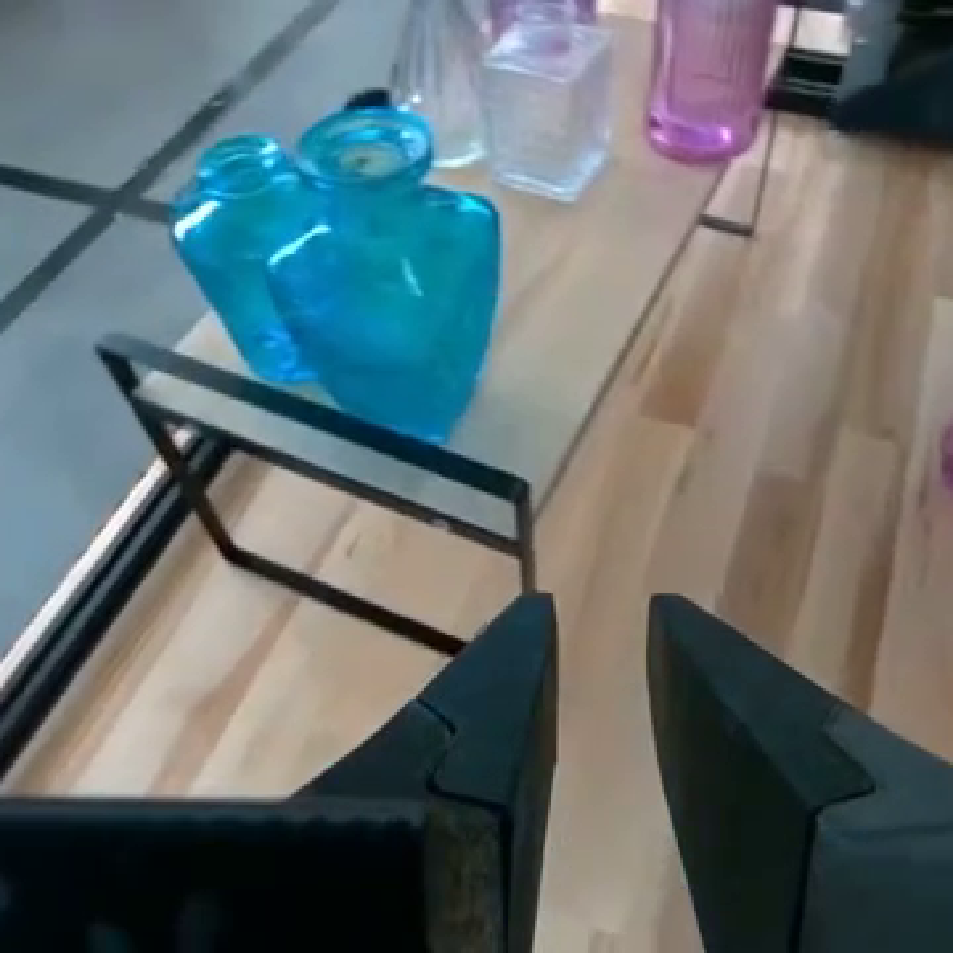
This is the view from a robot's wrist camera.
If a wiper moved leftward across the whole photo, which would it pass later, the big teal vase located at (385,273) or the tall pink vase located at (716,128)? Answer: The big teal vase
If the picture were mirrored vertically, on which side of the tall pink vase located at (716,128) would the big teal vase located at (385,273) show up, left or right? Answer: Left
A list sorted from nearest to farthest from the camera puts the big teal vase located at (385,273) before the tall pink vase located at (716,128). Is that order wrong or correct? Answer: Correct
